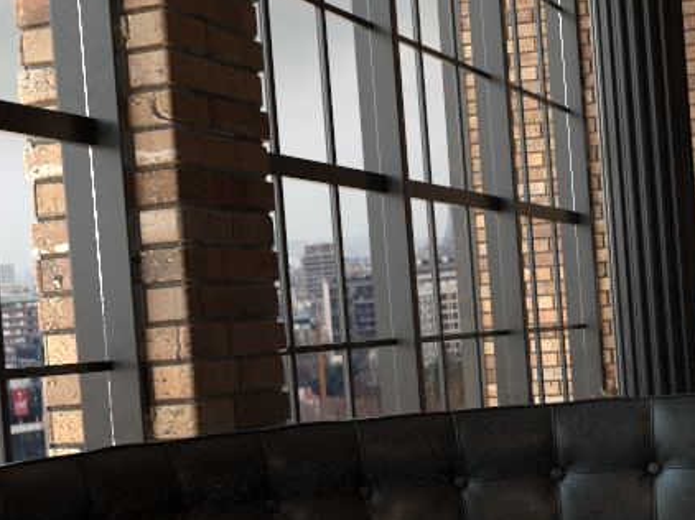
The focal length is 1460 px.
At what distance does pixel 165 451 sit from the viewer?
2453 millimetres

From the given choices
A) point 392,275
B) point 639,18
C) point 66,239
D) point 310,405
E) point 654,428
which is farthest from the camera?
point 392,275

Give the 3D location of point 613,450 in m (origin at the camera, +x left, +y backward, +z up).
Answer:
(-0.49, -2.63, -0.35)

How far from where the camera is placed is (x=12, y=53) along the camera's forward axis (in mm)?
3210

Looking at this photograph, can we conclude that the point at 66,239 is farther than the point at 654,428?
Yes

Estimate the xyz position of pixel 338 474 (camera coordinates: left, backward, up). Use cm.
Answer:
(2, -260, -38)

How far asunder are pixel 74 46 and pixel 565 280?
13.0 ft

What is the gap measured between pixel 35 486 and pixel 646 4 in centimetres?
166

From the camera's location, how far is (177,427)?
336cm

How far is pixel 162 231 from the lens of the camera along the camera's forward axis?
11.1 feet

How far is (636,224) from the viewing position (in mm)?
3074

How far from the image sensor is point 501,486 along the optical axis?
8.69ft

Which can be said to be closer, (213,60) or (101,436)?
(101,436)

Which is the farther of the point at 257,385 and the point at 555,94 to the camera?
the point at 555,94

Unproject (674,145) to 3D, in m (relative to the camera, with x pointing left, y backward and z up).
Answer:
(-0.69, -3.08, 0.24)

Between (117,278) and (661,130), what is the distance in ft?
4.18

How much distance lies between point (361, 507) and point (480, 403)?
10.3ft

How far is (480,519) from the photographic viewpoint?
8.63ft

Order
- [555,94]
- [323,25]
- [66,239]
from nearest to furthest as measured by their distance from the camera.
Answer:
[66,239], [323,25], [555,94]

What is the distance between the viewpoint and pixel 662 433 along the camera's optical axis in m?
2.61

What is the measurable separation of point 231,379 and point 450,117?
243cm

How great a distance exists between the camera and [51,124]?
3284mm

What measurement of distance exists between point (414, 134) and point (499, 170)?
0.88 meters
